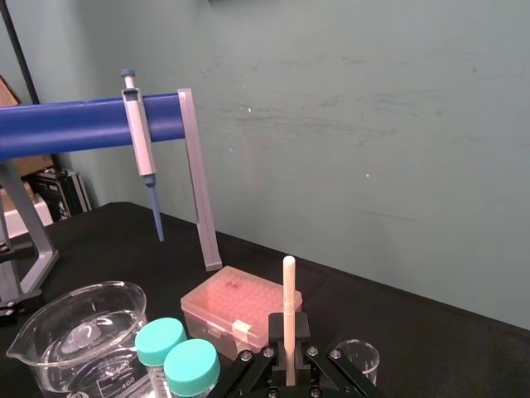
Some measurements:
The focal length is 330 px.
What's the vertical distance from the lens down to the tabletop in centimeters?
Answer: 29.5 centimetres
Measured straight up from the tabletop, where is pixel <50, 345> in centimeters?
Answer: 9.6 centimetres
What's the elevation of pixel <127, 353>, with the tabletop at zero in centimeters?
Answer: 10.6 centimetres
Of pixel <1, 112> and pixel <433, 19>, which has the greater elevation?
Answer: Pixel <433, 19>
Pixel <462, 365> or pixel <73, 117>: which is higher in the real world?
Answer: Pixel <73, 117>
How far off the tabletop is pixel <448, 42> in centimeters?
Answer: 30.8 centimetres
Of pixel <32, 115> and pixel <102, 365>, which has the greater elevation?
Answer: Pixel <32, 115>
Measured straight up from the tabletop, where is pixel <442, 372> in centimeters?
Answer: 0.0 centimetres
